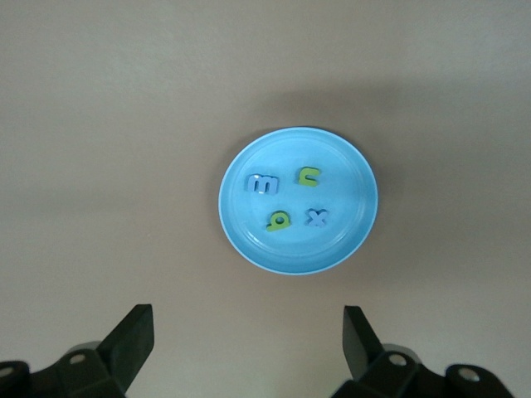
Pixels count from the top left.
Is the blue plate at column 299, row 192's width under 0.13 m? Answer in JSON.
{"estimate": false}

If you stretched a string from the small green letter at column 279, row 217 straight to the blue plate at column 299, row 192, how long would it be (m)? Answer in JSON.
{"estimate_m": 0.044}

